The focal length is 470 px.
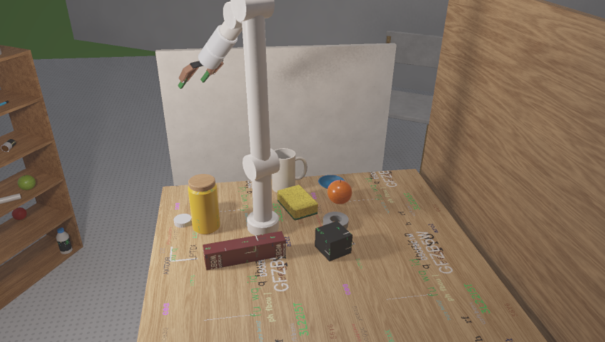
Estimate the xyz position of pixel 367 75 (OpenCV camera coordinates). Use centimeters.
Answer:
(23.3, -34.0, 169.2)

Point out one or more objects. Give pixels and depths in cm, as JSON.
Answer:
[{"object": "box", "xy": [244, 250], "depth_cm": 109.6}, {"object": "mug", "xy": [287, 169], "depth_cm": 134.8}, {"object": "cap", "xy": [182, 220], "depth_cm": 123.9}, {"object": "jar", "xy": [204, 204], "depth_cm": 115.8}]

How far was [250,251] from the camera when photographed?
1.102 metres

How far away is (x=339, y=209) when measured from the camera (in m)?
1.320

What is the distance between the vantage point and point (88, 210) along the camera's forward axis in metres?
2.719

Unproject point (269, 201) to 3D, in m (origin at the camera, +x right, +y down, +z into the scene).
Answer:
(-0.083, 0.075, 1.179)

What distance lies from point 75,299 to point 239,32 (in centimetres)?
156.6

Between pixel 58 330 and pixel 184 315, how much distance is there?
130.2 cm

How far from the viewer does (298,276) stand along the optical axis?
1081 mm

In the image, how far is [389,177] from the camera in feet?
4.841

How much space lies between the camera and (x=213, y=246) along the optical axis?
109.3 cm

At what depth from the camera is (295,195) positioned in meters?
1.312

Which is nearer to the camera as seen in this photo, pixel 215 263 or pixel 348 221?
pixel 215 263

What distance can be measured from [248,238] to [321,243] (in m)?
0.174

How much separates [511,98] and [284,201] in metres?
0.622

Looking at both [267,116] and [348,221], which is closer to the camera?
[267,116]

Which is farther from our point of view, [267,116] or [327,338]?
[267,116]

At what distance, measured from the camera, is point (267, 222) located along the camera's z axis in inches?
47.24
